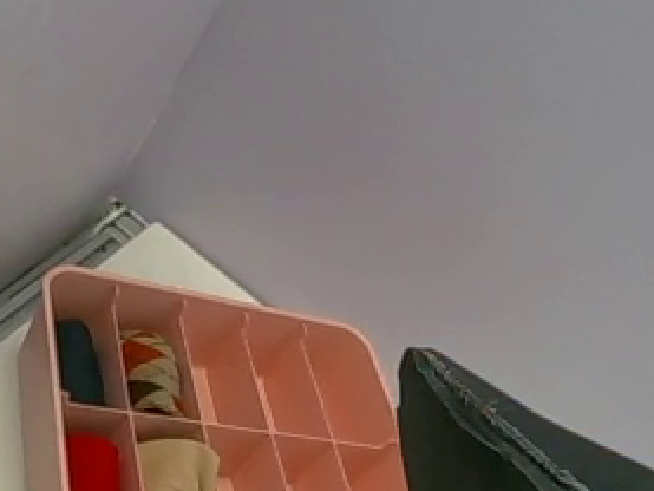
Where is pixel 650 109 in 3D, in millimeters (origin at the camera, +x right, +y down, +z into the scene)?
(236, -101, 727)

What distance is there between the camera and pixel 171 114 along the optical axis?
868mm

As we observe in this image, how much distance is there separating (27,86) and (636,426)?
0.591 metres

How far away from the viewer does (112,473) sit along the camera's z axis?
60.9cm

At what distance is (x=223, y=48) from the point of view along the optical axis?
82.3 cm

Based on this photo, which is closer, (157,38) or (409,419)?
(409,419)

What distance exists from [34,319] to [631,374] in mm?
499

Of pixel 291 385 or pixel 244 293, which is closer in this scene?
pixel 291 385

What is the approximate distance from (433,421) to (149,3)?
0.575 meters

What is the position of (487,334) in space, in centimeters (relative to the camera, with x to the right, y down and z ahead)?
(13.9, 7.9, 85.2)

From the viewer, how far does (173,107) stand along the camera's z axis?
33.97 inches

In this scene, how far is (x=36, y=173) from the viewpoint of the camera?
0.664 m

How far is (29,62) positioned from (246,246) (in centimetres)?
39.0

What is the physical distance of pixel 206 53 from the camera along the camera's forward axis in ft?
2.721

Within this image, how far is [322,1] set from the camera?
0.775 meters

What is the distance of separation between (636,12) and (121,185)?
19.03 inches

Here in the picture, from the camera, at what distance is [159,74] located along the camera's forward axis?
0.780 metres

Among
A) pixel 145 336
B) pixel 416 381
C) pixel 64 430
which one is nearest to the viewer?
pixel 416 381

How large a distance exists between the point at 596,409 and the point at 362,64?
364 mm

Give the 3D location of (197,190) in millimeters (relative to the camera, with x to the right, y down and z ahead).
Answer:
(-127, -54, 892)

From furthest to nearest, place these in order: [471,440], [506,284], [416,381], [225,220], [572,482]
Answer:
1. [225,220]
2. [506,284]
3. [416,381]
4. [471,440]
5. [572,482]

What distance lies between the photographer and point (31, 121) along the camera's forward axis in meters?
0.598

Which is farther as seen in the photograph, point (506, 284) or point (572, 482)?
point (506, 284)
